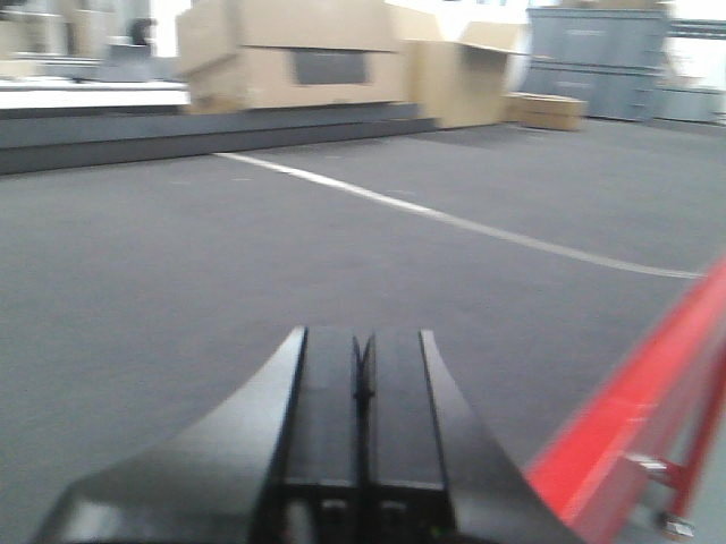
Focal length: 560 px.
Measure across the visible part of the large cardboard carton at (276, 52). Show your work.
Physical size ≈ 52.2 cm
Edge pixels: (179, 55), (398, 49)
Apparent size = sqrt((398 - 179)^2 + (55 - 49)^2) = 219 px
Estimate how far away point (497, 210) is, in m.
0.836
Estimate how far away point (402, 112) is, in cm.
151.7
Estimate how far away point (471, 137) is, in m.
1.545
